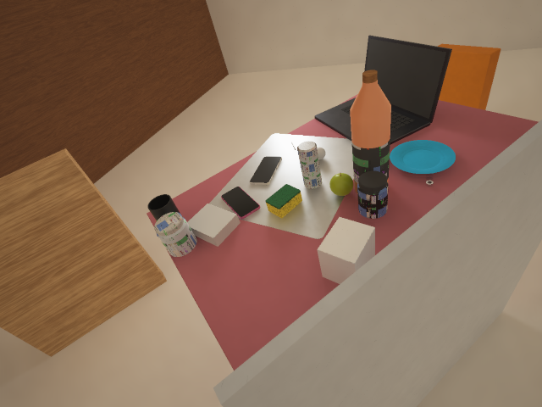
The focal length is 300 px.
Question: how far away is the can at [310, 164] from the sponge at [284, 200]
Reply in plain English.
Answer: I'd say 12.1 cm.

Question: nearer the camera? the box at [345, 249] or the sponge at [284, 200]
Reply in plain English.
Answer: Closer: the box

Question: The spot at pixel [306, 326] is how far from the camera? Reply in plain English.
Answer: Looks like 35.3 cm.

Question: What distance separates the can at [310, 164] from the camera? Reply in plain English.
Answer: 81.2 cm.

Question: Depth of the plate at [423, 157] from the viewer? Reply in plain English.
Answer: I'd say 86.1 cm.

